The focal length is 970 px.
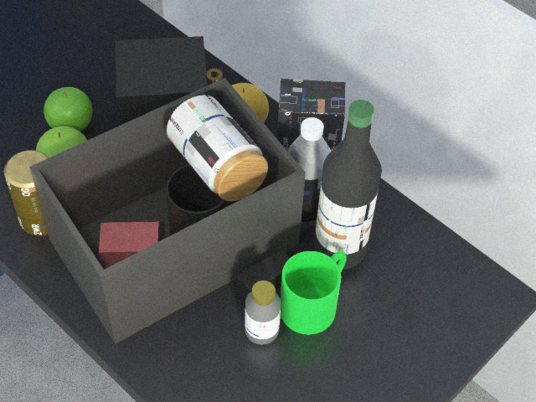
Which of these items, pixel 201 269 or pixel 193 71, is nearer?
pixel 201 269

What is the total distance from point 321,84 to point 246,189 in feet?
0.683

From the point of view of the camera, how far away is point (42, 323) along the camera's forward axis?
2.365 m

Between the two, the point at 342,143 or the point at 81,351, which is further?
the point at 81,351

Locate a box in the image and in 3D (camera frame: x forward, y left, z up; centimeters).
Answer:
[157,73], at (148.5, 16.9, 19.5)

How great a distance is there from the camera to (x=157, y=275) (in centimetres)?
124.5

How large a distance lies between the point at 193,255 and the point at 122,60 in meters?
0.392

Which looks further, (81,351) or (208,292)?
(81,351)

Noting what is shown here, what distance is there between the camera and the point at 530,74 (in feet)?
5.191

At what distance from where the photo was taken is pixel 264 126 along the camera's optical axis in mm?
1322

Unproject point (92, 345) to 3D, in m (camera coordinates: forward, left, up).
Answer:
(1.309, 0.236, -0.194)

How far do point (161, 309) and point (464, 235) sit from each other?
86.3cm

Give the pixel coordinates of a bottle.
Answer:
(349, 190)

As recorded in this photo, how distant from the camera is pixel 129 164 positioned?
4.513 ft

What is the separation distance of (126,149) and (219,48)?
940 mm

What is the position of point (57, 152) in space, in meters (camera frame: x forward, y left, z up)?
(1.415, 0.306, 0.070)

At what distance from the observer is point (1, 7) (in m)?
1.688

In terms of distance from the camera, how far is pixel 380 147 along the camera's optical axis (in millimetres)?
2011

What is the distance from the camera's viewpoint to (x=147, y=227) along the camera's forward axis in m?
1.367
